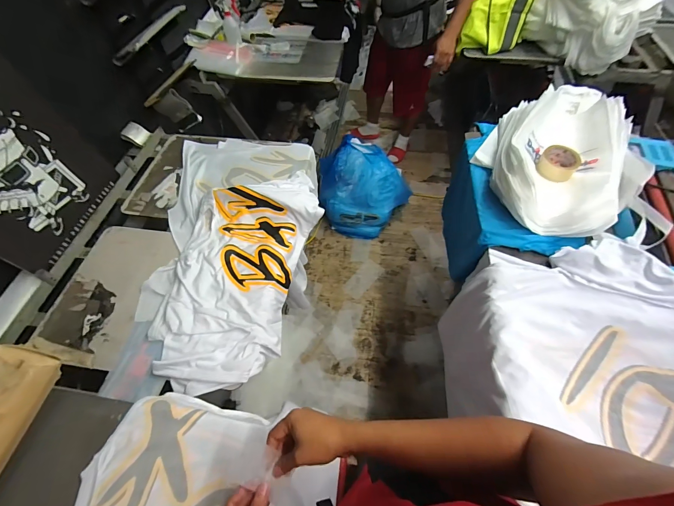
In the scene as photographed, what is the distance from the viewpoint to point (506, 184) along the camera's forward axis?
0.85 metres

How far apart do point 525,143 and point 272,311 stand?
0.88m

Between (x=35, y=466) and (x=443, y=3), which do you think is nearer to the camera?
(x=35, y=466)

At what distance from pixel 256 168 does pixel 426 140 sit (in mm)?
1720

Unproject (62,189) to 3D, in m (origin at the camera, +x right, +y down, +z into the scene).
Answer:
(-0.802, -0.186, 0.910)

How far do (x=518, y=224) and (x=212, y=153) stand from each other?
1.03 metres

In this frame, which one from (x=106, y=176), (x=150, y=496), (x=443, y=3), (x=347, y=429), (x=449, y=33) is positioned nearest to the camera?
(x=347, y=429)

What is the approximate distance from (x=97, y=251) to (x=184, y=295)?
339 millimetres

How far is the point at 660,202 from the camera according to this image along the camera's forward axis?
2.655 ft

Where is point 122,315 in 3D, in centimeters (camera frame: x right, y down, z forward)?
(-55.5, 16.3, 80.7)

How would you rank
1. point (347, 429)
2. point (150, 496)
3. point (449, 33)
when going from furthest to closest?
1. point (449, 33)
2. point (150, 496)
3. point (347, 429)

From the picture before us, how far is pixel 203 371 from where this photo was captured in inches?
28.45

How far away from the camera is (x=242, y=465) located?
0.53 m

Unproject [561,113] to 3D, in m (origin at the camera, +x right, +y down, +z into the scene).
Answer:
(0.759, -0.471, 1.052)

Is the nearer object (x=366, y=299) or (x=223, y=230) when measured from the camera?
(x=223, y=230)

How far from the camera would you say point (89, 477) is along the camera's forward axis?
20.35 inches

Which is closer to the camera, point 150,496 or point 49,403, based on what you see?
point 150,496

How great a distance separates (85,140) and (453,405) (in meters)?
1.40

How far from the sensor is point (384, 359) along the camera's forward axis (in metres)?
1.47

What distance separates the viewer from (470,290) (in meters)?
0.84

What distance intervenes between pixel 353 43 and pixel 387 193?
2.927ft

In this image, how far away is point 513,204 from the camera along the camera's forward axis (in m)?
0.83

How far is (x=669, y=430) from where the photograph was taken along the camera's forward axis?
54.7 centimetres
